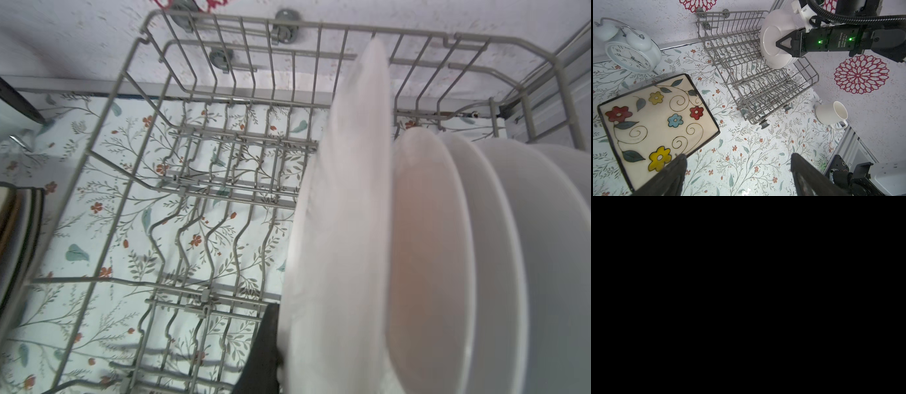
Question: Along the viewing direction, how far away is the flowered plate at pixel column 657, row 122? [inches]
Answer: approx. 11.3 inches

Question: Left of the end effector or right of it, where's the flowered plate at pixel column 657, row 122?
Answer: left

